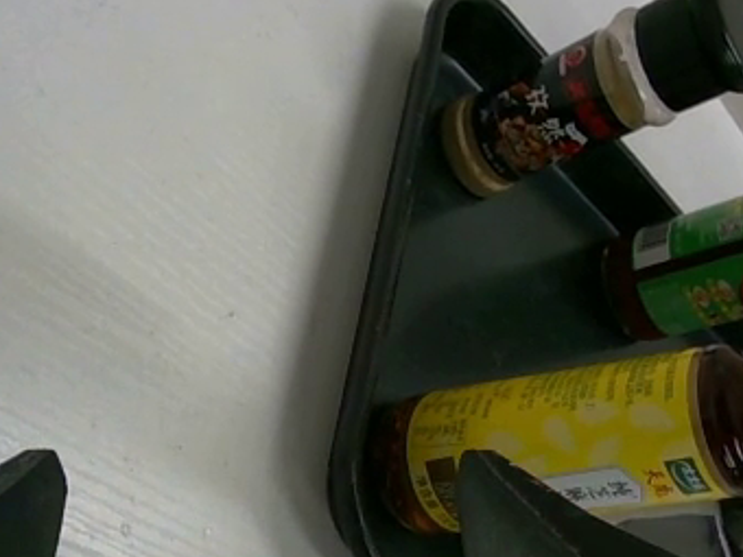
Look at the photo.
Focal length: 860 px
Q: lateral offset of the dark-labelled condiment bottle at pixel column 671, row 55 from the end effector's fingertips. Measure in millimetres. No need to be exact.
right 127 millimeters
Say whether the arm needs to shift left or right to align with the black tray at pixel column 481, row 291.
right
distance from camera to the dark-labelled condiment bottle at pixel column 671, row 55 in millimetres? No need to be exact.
265 millimeters
